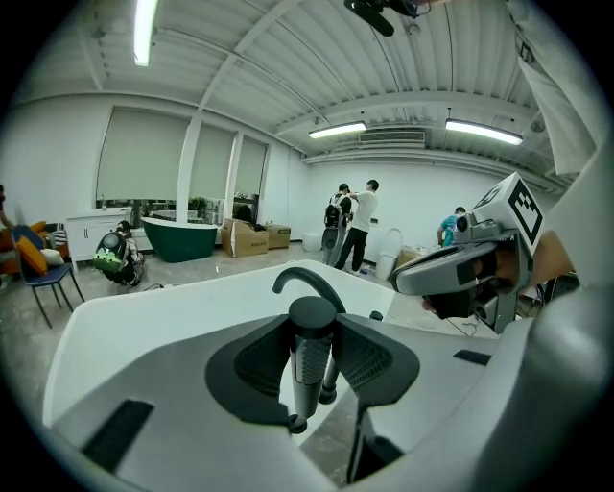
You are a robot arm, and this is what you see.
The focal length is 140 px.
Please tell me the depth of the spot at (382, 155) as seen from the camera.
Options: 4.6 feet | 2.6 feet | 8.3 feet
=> 8.3 feet
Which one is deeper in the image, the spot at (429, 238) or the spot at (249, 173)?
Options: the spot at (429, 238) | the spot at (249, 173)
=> the spot at (249, 173)
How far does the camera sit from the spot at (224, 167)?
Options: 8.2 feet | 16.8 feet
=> 8.2 feet
